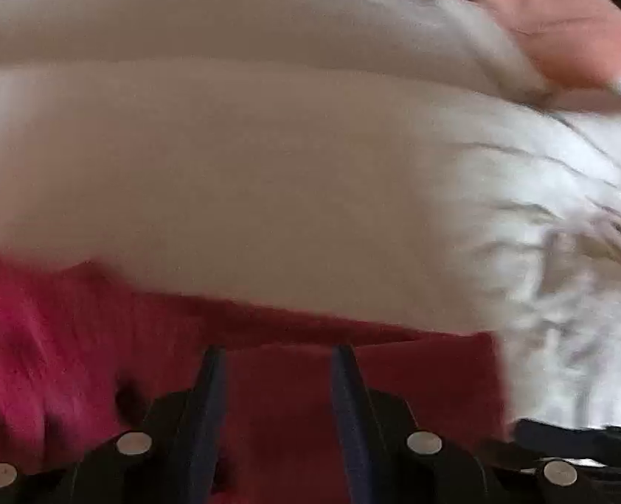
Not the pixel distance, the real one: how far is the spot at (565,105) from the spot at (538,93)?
12.8 centimetres
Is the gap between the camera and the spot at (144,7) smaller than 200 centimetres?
yes
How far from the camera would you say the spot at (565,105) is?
101.1 centimetres
